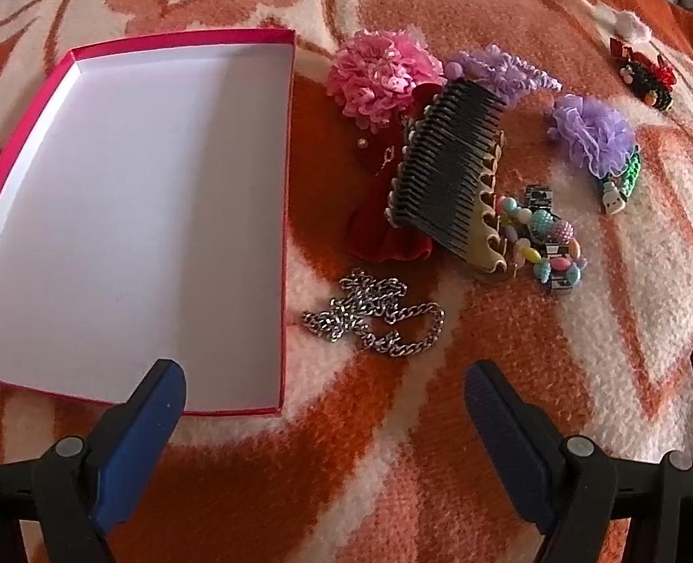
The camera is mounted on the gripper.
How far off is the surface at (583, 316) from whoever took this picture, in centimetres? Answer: 19.7cm.
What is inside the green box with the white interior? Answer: The box is pink-red, and it's empty.
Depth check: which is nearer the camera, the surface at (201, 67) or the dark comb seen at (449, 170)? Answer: The dark comb seen at (449, 170).
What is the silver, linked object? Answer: It is a metal chain.
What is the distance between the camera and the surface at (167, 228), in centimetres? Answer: 21.5cm.
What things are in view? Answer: An open box, a dark comb, a silver chain, pink and purple ruffled hair accessories, a red fabric item, pastel beads, and a few small trinkets lie on a patterned blanket, with gripper fingers at the bottom.
